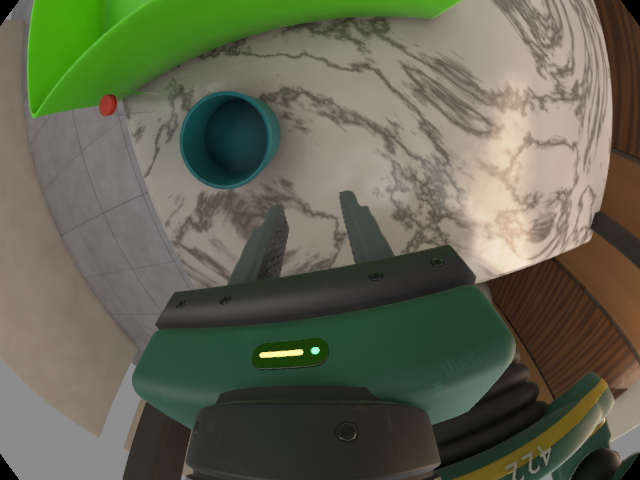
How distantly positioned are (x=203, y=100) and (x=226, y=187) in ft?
0.29

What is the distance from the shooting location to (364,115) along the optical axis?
229mm

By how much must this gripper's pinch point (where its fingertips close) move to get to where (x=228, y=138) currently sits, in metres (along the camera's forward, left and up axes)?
(0.049, 0.099, 0.093)

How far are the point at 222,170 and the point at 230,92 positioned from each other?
10.1cm

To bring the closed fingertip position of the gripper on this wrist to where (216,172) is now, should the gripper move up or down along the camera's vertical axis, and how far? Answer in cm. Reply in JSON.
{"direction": "up", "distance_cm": 5.2}

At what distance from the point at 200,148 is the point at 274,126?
93 millimetres

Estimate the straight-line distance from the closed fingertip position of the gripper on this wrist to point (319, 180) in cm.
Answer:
9.5

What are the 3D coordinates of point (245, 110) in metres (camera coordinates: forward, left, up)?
(0.218, 0.082, 0.142)

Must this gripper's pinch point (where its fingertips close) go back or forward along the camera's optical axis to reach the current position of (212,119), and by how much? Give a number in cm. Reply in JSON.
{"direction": "forward", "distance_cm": 3.6}

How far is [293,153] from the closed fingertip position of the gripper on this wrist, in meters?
0.10

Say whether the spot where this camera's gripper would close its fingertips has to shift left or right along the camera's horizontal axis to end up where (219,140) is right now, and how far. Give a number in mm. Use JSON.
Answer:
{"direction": "left", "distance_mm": 111}

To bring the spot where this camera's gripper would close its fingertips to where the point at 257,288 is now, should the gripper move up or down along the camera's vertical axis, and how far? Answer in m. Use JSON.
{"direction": "down", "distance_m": 0.039}

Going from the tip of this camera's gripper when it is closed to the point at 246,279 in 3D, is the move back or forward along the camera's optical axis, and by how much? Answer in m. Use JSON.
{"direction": "back", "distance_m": 0.085}

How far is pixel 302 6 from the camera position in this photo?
0.13m

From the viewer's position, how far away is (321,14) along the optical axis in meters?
0.15

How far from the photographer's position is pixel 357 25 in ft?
0.57

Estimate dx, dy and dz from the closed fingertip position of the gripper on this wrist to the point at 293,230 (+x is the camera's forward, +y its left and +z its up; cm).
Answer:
(11.4, 2.9, -1.0)

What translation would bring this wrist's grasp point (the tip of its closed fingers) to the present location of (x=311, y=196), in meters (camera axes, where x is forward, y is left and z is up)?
(0.092, 0.005, 0.030)

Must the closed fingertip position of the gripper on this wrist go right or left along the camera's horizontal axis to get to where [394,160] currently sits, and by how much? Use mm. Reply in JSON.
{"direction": "right", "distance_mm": 94}

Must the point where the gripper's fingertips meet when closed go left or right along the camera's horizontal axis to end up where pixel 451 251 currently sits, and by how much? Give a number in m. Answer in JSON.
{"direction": "right", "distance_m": 0.050}
